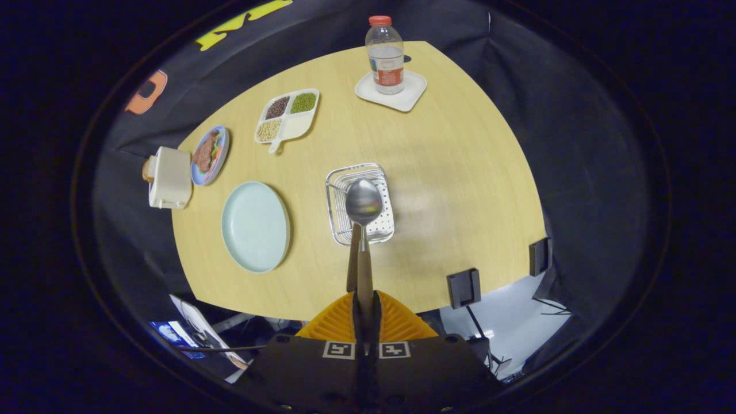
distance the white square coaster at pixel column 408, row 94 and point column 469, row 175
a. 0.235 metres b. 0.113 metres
a
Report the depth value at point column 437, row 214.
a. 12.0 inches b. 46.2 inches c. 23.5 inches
a
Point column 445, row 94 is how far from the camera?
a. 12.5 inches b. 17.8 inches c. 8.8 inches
a
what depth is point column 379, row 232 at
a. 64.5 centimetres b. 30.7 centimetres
b
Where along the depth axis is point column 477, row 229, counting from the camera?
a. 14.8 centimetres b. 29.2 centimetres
b
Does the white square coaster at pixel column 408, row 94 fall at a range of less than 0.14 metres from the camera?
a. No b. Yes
a
